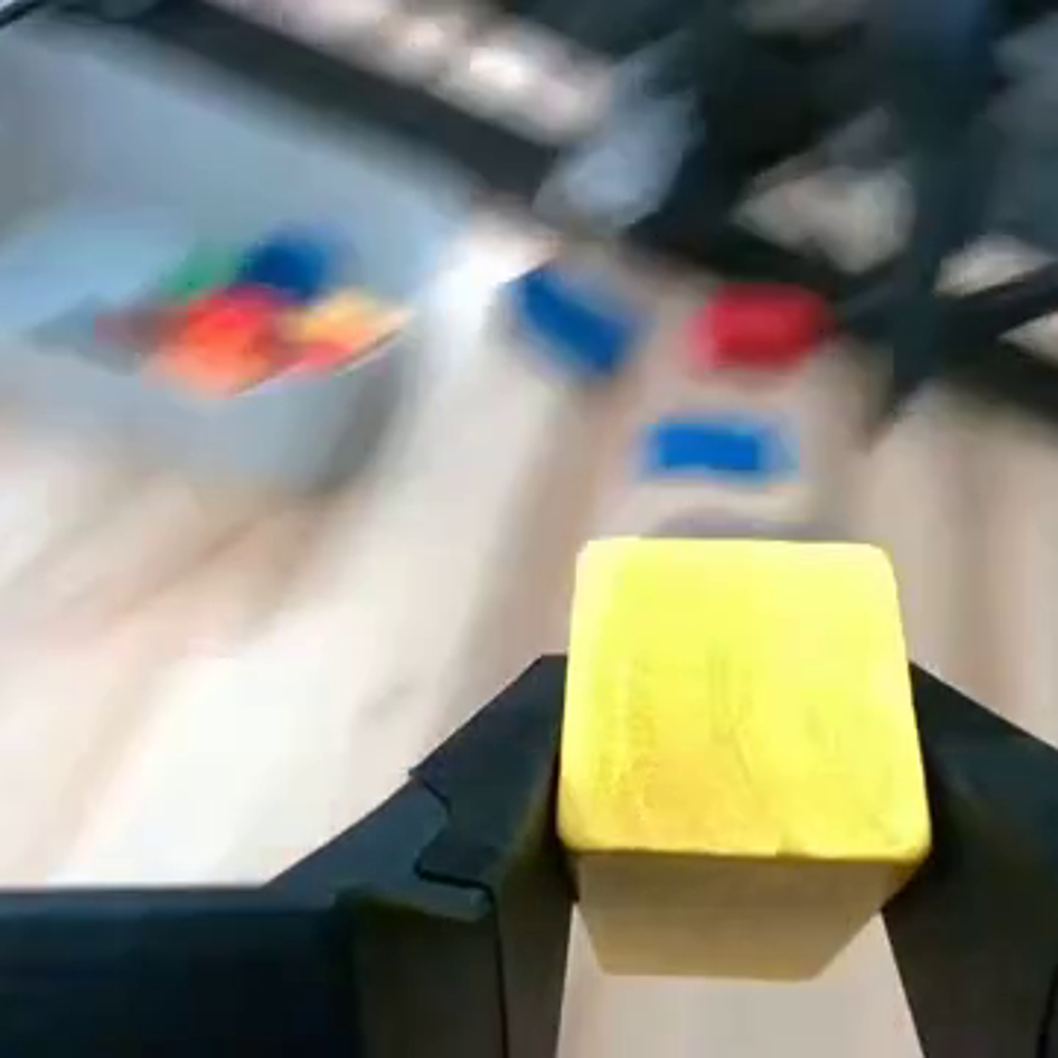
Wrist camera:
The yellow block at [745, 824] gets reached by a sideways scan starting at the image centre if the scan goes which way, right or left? Right.
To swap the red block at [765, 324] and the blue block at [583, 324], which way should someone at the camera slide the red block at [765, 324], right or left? Left.
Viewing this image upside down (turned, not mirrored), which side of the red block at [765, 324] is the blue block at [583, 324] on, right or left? Right.
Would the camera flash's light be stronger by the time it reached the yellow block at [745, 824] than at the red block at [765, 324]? Yes.
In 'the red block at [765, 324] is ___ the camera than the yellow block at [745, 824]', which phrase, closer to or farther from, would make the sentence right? Farther from.
